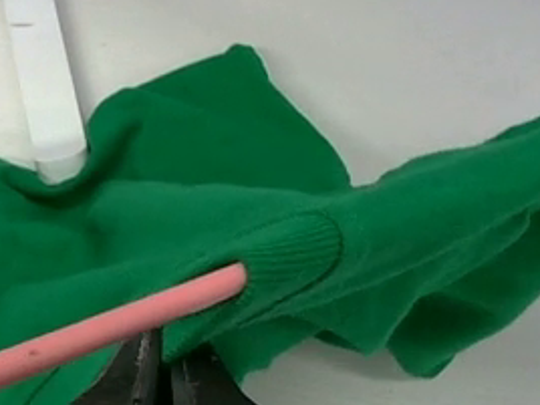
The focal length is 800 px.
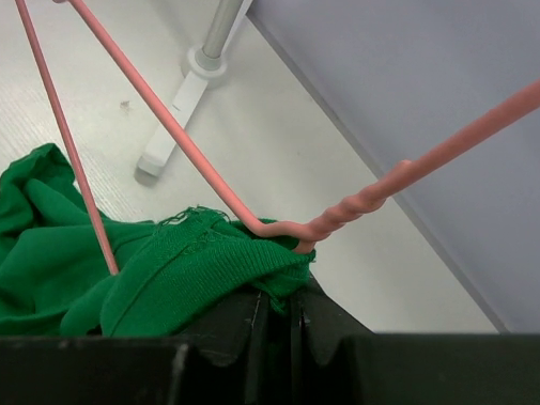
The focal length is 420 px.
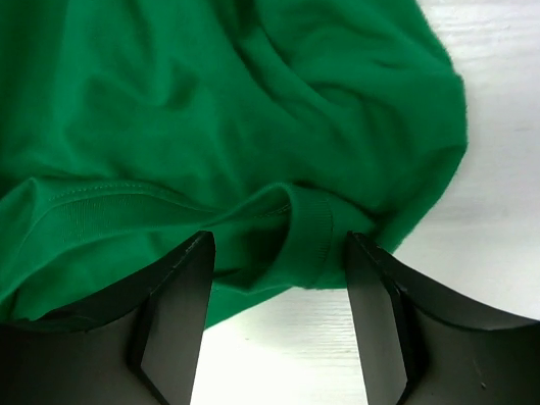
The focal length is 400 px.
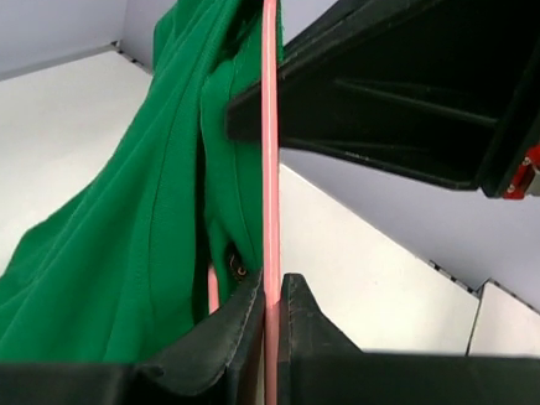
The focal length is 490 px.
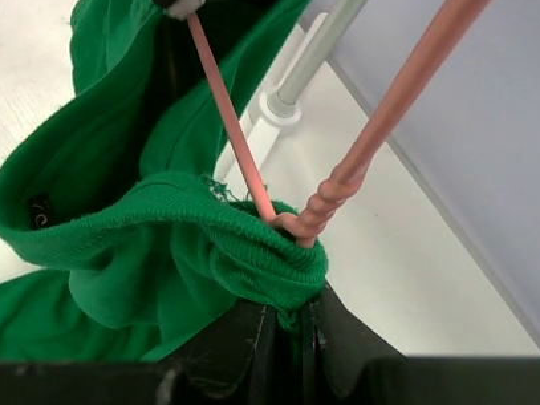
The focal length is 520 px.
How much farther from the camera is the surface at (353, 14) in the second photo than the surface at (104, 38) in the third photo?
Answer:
430 mm
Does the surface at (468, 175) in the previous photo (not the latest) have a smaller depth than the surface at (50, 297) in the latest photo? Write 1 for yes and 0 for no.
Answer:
1
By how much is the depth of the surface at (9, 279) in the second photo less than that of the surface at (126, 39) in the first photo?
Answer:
78 mm
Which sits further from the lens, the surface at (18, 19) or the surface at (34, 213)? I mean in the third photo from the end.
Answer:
The surface at (34, 213)
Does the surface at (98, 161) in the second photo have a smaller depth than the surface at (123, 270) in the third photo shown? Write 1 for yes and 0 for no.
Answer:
0
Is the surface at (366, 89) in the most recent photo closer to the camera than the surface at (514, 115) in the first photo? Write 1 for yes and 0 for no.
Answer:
0
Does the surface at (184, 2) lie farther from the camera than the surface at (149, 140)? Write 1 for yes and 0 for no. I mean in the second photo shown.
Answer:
1
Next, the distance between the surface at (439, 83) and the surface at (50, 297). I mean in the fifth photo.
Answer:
503 mm
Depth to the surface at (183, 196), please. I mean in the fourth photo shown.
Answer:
167 mm
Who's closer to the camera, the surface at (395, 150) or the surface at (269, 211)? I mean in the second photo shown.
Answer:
The surface at (269, 211)
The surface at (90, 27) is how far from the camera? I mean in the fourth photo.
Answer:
794 mm
